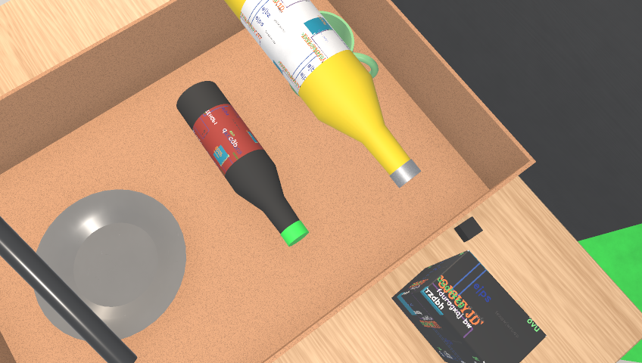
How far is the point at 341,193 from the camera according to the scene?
59.3cm

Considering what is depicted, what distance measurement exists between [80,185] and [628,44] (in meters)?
0.876

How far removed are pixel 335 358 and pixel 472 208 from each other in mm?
240

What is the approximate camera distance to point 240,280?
22.03 inches

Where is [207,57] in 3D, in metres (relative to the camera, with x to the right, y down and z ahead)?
(-0.162, -0.176, 0.646)

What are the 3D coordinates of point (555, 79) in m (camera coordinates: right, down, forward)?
(0.486, -0.211, 0.942)

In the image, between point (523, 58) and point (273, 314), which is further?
point (523, 58)

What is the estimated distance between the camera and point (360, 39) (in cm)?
65.8

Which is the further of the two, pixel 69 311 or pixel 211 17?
pixel 211 17

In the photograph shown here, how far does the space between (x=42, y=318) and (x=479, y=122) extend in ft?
1.861

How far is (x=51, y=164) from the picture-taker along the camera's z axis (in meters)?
0.598

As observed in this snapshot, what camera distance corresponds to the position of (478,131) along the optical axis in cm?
53.7

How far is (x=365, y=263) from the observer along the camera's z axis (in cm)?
56.7

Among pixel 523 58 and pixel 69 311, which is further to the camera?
pixel 523 58

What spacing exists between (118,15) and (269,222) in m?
0.386

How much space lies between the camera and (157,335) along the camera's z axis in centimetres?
54.0

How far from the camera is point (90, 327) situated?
48.9cm
